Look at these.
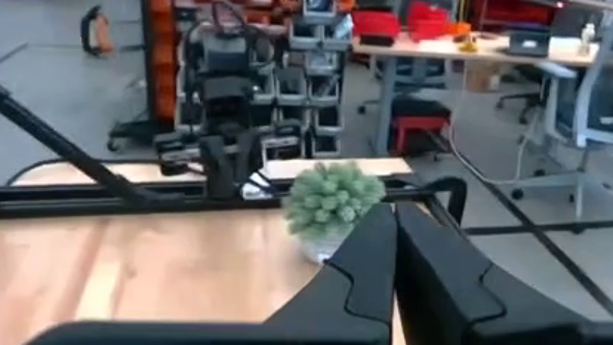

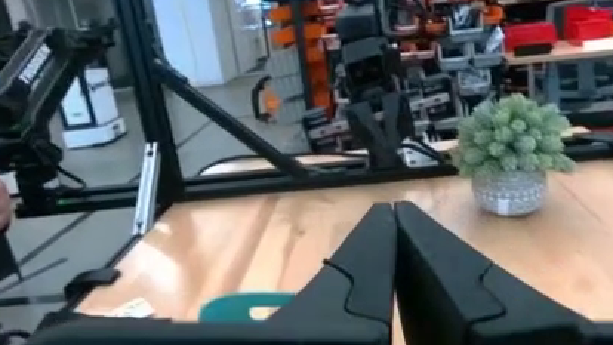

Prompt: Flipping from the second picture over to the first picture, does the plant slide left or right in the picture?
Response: left

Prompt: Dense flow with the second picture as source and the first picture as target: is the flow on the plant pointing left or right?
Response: left

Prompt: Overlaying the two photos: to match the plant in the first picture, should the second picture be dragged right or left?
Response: left

